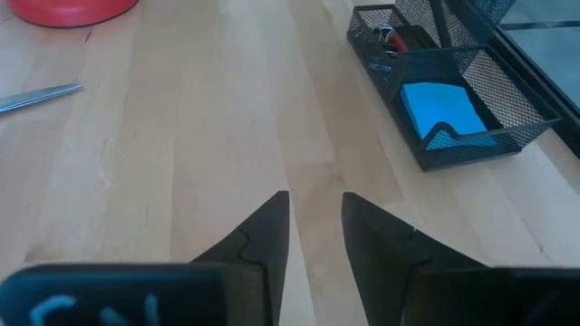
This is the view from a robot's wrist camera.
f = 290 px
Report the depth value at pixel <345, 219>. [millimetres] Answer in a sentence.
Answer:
The camera is 99 millimeters from pixel <345, 219>.
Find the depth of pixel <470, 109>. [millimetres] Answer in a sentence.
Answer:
It's 299 millimeters away.
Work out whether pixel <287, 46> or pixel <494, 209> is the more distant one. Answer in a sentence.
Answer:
Pixel <287, 46> is further.
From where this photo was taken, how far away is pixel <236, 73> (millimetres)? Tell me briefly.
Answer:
Roughly 317 millimeters from the viewpoint.
